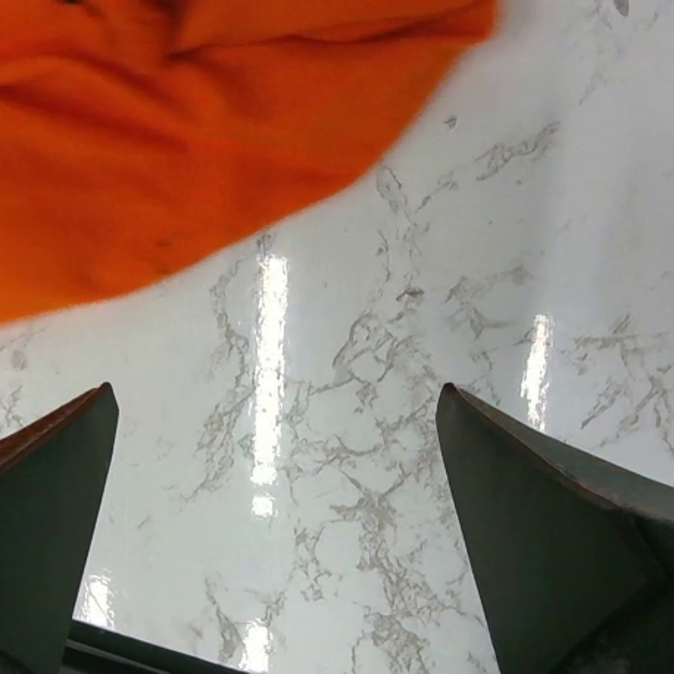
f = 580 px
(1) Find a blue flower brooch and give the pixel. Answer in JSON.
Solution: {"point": null}
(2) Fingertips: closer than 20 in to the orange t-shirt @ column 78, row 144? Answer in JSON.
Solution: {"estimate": true}
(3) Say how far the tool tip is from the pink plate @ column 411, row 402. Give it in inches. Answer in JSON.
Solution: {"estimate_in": null}
